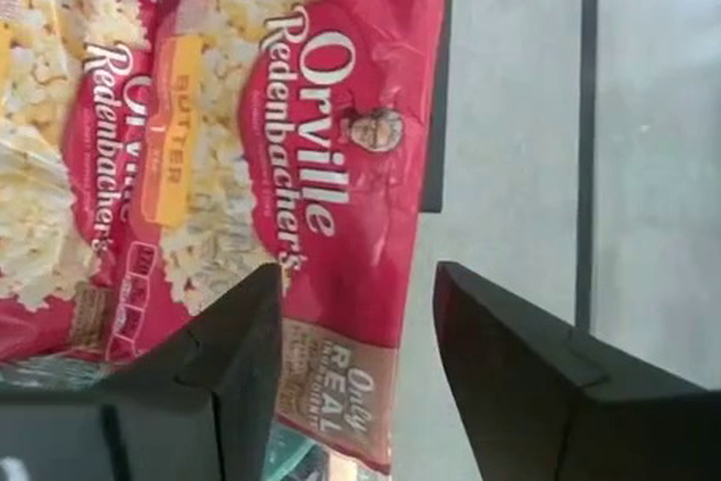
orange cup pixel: Not found.
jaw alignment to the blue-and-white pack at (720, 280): Blue-and-white pack not visible.
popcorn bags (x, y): (161, 148)
